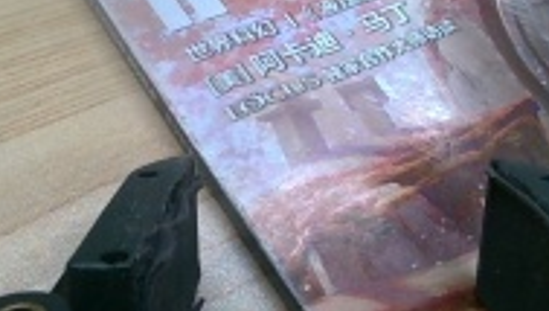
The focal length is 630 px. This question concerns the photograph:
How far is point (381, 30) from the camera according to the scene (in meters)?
0.144

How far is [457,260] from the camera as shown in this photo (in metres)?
0.113

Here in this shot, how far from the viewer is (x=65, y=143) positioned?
0.404 feet

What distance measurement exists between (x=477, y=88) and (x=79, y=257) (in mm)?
97

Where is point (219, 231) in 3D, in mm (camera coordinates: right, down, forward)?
(-10, 14, 116)

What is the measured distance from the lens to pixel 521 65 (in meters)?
0.141

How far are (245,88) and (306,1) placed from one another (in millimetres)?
30

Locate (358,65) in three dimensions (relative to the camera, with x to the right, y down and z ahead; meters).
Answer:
(0.018, -0.019, 0.137)

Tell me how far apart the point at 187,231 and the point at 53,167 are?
0.045m

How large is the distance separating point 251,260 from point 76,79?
5.5cm

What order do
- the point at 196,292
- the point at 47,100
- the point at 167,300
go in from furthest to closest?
the point at 47,100 > the point at 196,292 > the point at 167,300

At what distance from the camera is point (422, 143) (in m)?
0.127

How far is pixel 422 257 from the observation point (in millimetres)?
113

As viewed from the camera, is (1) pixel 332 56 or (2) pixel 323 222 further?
(1) pixel 332 56

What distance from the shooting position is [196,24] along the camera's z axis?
0.459 ft

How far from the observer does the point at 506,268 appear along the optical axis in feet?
0.283

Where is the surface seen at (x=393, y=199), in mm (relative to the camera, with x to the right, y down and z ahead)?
(22, 8, 119)

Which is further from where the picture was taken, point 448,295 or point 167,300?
point 448,295

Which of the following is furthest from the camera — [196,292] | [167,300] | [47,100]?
[47,100]

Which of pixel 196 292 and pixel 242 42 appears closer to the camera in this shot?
pixel 196 292

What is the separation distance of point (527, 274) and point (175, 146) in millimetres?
71

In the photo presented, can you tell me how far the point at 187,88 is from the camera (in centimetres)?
13.0
